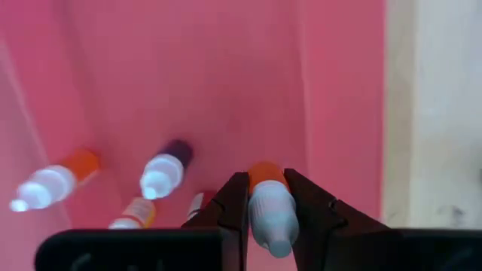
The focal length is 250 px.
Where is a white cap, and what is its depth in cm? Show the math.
Location: (275, 226)
Edges: (251, 222), (295, 215)
Size in the image = sqrt((295 - 251)^2 + (222 - 215)^2) = 45 px
Real size ≈ 1.3 cm
Depth = focal length * real size / size in the image = 250 * 1.3 / 45 = 7.2 cm
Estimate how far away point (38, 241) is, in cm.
16.5
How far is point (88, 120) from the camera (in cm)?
14.1
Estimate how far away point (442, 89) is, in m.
0.136
